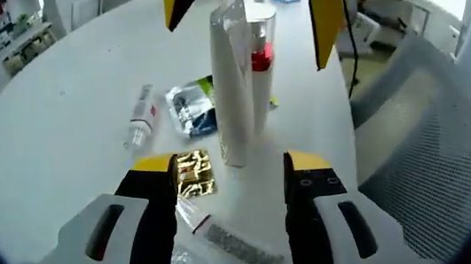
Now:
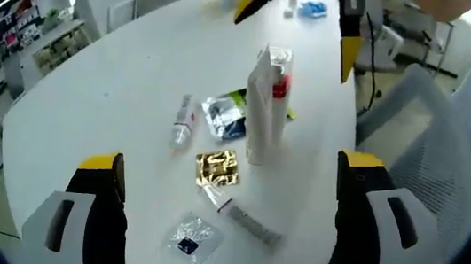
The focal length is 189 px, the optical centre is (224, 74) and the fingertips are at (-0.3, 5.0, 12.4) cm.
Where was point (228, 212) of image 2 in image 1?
[206, 234]
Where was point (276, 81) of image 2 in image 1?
[254, 47]
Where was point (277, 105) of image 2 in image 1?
[257, 84]
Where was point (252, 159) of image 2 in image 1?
[229, 160]
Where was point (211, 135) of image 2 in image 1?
[176, 132]
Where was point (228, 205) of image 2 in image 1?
[205, 225]
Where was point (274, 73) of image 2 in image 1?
[251, 35]
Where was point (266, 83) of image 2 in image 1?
[242, 46]
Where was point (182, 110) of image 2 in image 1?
[140, 103]
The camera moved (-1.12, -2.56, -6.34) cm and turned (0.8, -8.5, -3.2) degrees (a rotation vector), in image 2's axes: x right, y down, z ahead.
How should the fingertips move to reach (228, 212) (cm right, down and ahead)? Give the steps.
In image 1: (206, 234)
Lens distortion: too large to triangulate
Depth ~ 18.6 cm
Right of the camera ~ 0.5 cm
Down from the camera ~ 17.0 cm
Offset = (right, down, depth) - fingertips = (0.5, 17.0, 18.6) - (-0.3, 5.0, 12.4) = (0.8, 12.0, 6.2) cm
Between the fingers? no
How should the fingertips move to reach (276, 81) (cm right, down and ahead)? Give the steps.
In image 1: (254, 47)
Lens distortion: small
With the camera's turn undone = (254, 47) rotated by (-0.8, 8.5, 3.2) degrees = (285, 51)
Disparity in y = 51 - 81 = -30 px
Pixels from centre = 51 - 74 = -23 px
Depth = (focal length * move down - pixels from centre * move ahead) / disparity = (189 * (-2.56) - (-23) * (-6.34)) / (-30) = (-483.84 - 145.82) / (-30) = -629.66 / (-30) = 21.0 cm
Right of the camera = (x - centre x) * depth / focal length = (276 - 224) * 21.0 / 189 = 5.8 cm
Down from the camera = (y - centre y) * depth / focal length = (81 - 74) * 21.0 / 189 = 0.8 cm
Offset = (right, down, depth) - fingertips = (5.8, 0.8, 21.0) - (-0.3, 5.0, 12.4) = (6.1, -4.2, 8.6) cm
Between the fingers? no
